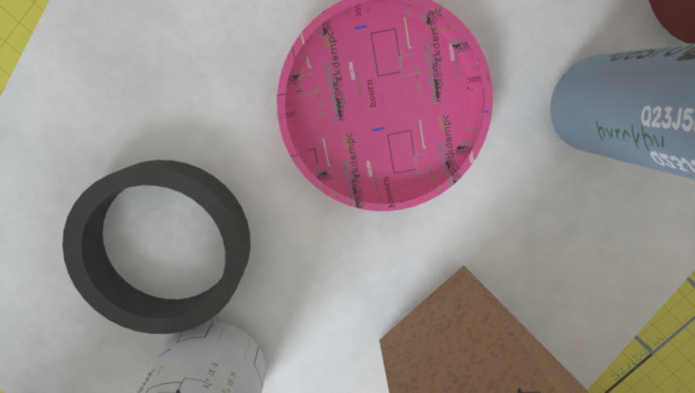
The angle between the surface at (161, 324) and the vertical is 90°.
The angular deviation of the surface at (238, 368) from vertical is 0°.
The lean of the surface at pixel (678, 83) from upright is 0°.
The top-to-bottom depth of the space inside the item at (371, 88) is 13 mm.
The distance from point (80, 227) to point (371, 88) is 171 mm.
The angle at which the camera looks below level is 76°.
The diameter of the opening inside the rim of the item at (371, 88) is 104 mm.
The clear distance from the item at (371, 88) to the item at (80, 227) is 42 mm.
